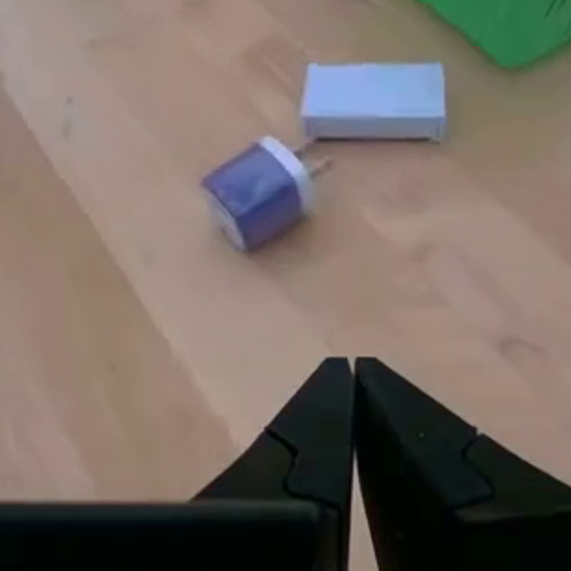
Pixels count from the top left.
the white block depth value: 26.1 cm
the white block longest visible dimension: 6.2 cm
